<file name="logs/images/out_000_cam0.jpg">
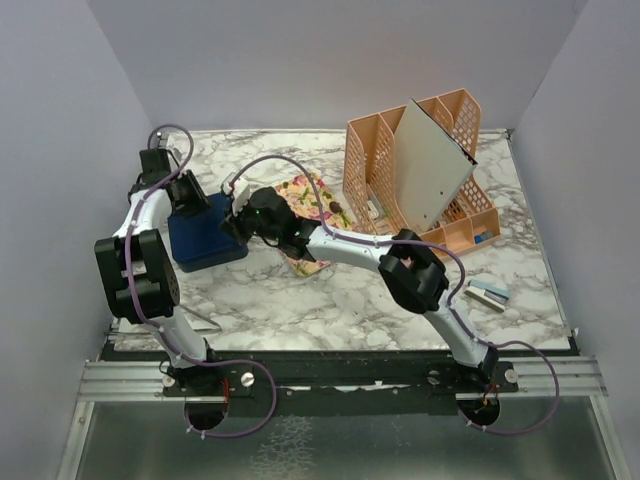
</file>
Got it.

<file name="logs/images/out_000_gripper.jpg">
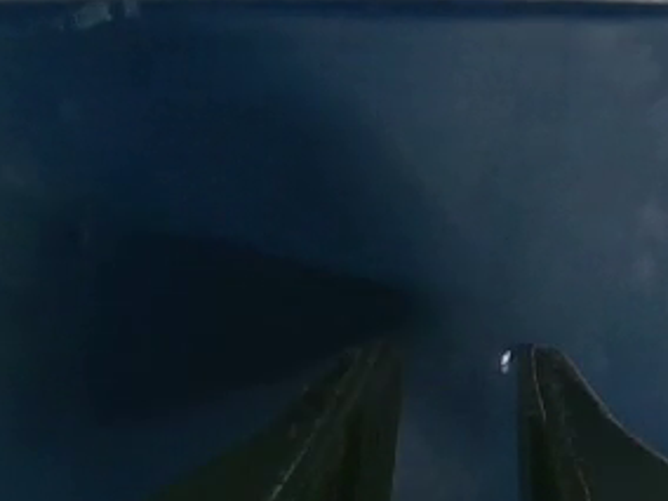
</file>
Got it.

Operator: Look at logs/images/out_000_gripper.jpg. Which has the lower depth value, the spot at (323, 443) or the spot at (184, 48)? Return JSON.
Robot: {"result": "spot at (323, 443)"}
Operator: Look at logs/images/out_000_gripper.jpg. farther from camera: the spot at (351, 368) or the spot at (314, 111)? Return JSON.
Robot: {"result": "spot at (314, 111)"}
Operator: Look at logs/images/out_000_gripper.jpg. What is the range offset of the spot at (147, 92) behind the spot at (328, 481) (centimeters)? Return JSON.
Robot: {"result_cm": 5.6}
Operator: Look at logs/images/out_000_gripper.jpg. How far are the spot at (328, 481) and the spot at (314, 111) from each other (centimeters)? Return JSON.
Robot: {"result_cm": 7.6}
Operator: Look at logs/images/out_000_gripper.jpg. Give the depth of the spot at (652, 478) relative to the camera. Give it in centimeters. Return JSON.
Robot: {"result_cm": 8.6}
